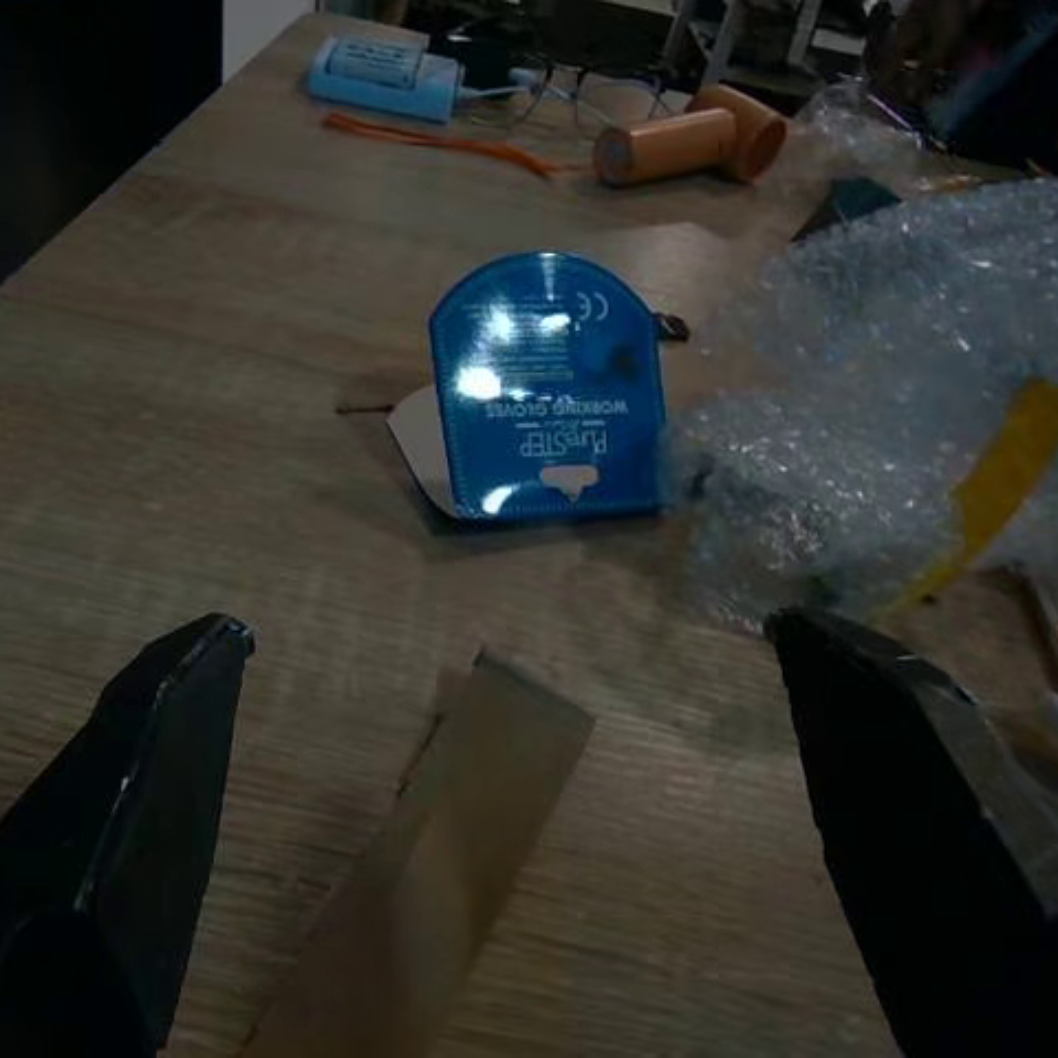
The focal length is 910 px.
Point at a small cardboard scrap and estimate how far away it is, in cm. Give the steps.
Pixel: (391, 948)
Edges: (364, 855), (487, 927)
Size in the image = √((487 − 364)² + (927 − 855)²) = 143 px
True size ≈ 2.7 cm
Distance from the camera = focal length × true size ÷ size in the image = 910 × 2.7 ÷ 143 = 17.2 cm
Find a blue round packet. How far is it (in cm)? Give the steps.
Pixel: (543, 342)
Edges: (535, 255), (562, 515)
Size in the image = √((562 − 535)² + (515 − 255)²) = 261 px
True size ≈ 7.7 cm
Distance from the camera = focal length × true size ÷ size in the image = 910 × 7.7 ÷ 261 = 26.8 cm
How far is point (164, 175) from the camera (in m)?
0.394
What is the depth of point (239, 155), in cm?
42.9
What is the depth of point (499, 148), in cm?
49.2
